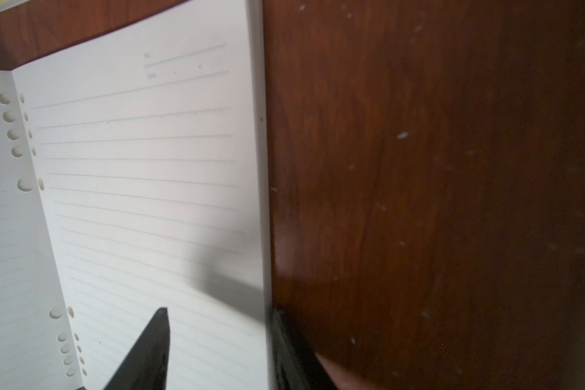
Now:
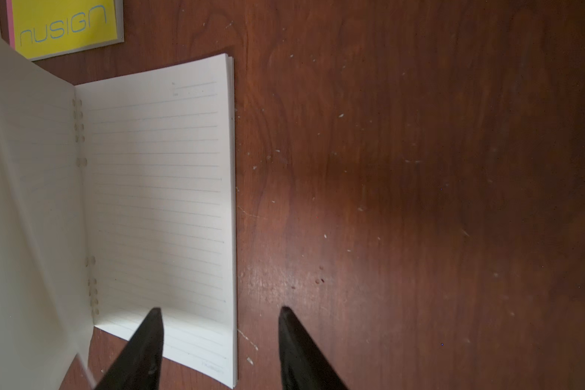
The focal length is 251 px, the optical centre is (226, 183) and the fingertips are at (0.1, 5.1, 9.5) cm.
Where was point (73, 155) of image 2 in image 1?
[11, 175]
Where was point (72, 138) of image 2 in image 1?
[7, 153]
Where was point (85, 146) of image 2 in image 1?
[36, 163]
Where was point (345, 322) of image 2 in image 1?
out of view
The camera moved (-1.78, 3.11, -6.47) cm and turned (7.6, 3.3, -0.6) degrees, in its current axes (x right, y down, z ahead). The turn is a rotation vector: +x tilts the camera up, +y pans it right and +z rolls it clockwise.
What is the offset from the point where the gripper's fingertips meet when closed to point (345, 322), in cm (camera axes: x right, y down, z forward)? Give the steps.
Same point in image 1: out of view, so can't triangulate
Depth ~ 14.3 cm
Right of the camera ~ 6.8 cm
Down from the camera ~ 7.4 cm
Offset = (right, down, depth) - fingertips = (6.8, 7.4, 14.3) - (0.1, 5.1, 9.5) = (6.7, 2.3, 4.8) cm
Between the fingers? no
